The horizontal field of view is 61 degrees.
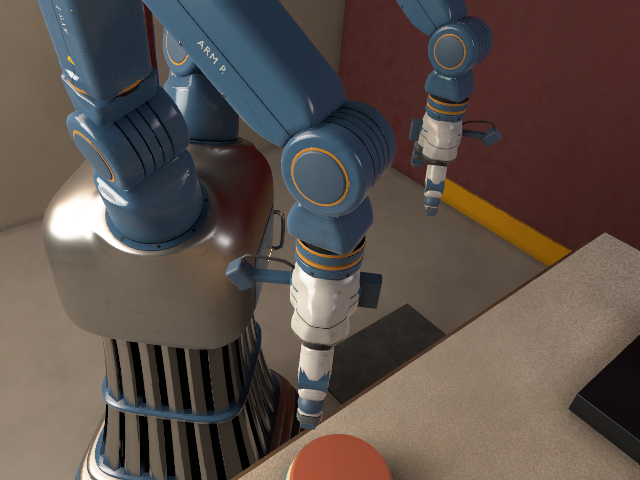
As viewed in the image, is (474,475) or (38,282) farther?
(38,282)

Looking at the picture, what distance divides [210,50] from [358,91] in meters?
2.644

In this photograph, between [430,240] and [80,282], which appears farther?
[430,240]

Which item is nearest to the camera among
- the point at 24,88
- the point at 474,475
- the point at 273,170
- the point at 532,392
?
the point at 474,475

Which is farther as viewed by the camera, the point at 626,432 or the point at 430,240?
the point at 430,240

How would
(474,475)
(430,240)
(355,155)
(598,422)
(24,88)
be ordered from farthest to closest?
(430,240) > (24,88) > (598,422) > (474,475) > (355,155)

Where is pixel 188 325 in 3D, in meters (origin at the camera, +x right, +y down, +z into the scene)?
(-0.219, 0.142, 0.896)

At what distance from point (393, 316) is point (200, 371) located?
109.0cm

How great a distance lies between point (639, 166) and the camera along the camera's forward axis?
1.914 meters

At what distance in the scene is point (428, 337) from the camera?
1934 mm

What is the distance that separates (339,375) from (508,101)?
1329mm

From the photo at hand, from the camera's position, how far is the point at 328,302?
44.9cm

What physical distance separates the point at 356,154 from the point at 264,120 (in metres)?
0.073

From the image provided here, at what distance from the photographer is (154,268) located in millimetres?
806

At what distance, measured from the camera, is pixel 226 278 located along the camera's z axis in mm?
848

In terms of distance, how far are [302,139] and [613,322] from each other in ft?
2.869

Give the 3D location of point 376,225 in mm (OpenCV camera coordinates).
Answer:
(260, -67, 2480)

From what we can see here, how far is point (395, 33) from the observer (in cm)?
257.6

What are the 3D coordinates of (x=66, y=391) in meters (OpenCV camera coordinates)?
(-0.784, 0.468, 1.664)

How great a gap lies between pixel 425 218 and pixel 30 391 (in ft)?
5.747

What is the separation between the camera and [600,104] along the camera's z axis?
6.382 feet

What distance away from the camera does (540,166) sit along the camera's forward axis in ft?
7.277

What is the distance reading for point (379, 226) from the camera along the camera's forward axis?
247.6 centimetres
